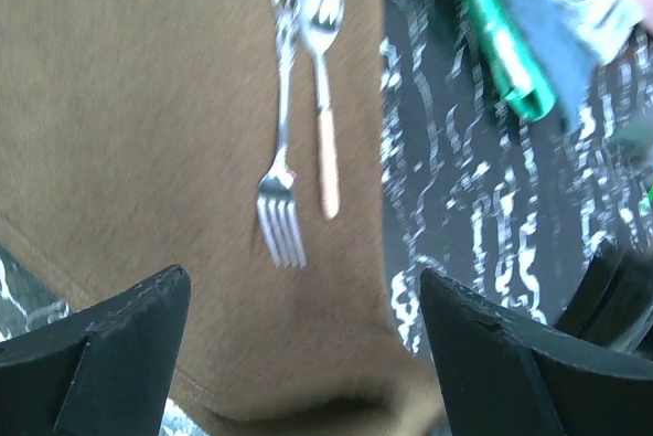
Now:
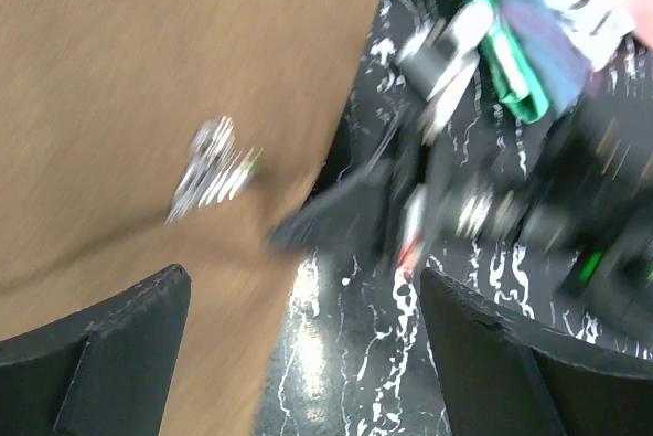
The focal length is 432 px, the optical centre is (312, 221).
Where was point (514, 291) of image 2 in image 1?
[523, 297]
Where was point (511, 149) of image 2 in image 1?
[515, 149]
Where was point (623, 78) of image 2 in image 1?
[634, 72]
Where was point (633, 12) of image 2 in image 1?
[643, 1]
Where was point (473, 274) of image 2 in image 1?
[479, 279]
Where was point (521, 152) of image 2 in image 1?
[526, 152]
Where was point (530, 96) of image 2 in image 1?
[534, 92]
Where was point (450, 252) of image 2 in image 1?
[453, 257]
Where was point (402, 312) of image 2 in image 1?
[402, 322]
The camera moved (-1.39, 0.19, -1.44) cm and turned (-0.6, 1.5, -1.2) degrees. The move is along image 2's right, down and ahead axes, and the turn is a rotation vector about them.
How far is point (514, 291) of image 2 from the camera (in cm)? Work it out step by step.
Match in image 1: (523, 297)
Lens distortion: small
With the camera's turn undone = (523, 297) rotated by (0.6, -1.5, 1.2) degrees = (507, 296)
Disparity in x = 507 − 514 = -7 px, too small to triangulate
Depth ≈ 45.1 cm
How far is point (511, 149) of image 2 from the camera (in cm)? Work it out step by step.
Match in image 1: (515, 149)
Lens distortion: small
With the camera's turn undone = (515, 149) rotated by (0.6, -1.5, 1.2) degrees = (503, 149)
Disparity in x = 503 − 511 = -8 px, too small to triangulate
Depth ≈ 45.4 cm
